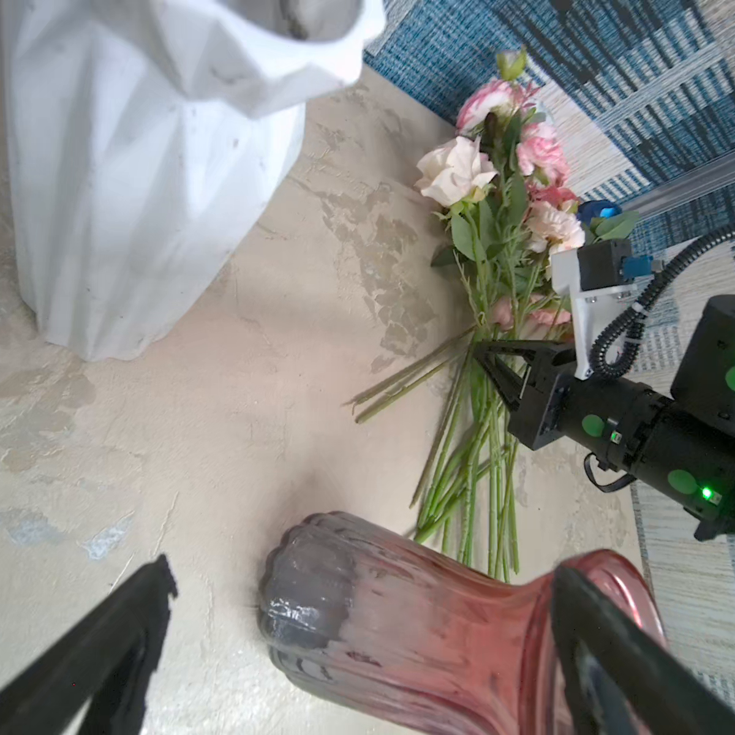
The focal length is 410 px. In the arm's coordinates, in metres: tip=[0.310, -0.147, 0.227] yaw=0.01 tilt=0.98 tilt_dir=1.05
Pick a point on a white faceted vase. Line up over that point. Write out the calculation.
White faceted vase: at (157, 95)
Where the gripper would land: (149, 539)
Offset right in the image ≈ -0.058 m
Offset up in the image ≈ 0.095 m
Image right, in the arm's axes = (cos(yaw), sin(yaw)) = (cos(0.01), sin(0.01)) = (1.000, 0.010)
Image up, in the arm's axes = (-sin(yaw), cos(yaw)) = (-0.010, 1.000)
Move = offset right × image right + offset up × image up = -0.058 × (1.000, 0.010) + 0.095 × (-0.010, 1.000) = (-0.059, 0.094) m
New position = tip + move = (0.310, -0.147) + (-0.059, 0.094) = (0.251, -0.053) m
Distance to move = √((-0.059)² + 0.094²) = 0.111 m
Lined up before moving (within 0.02 m)? 0.111 ≥ 0.02, so no
